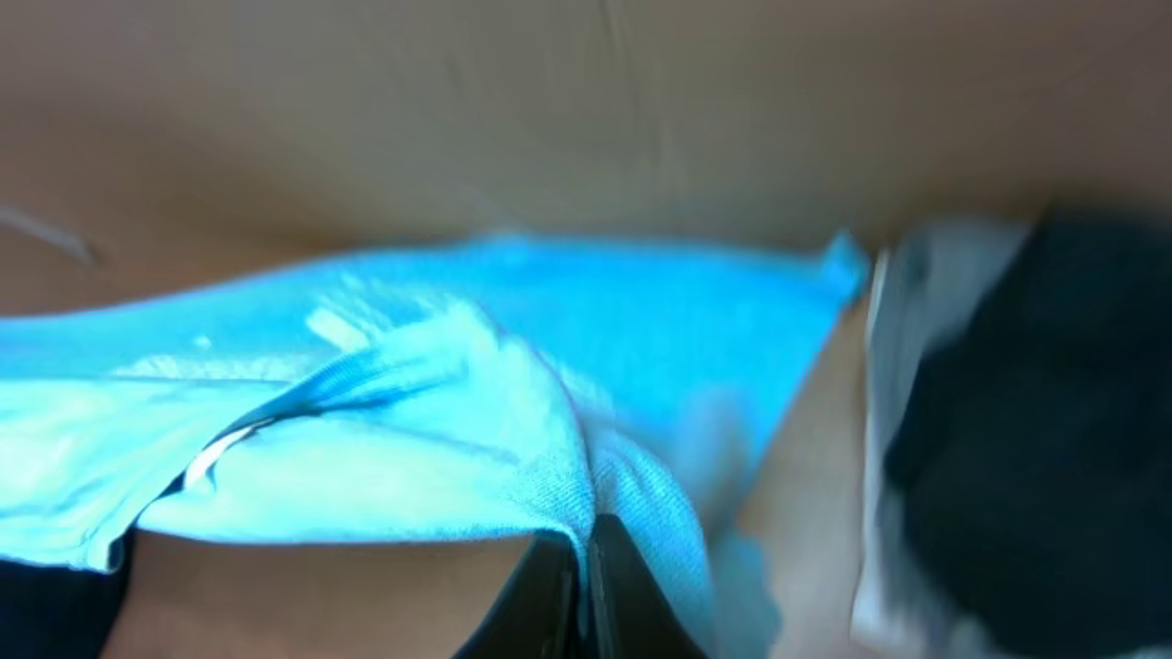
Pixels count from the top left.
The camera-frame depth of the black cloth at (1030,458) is 26.5 centimetres.
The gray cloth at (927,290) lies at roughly 34.6 centimetres from the camera.
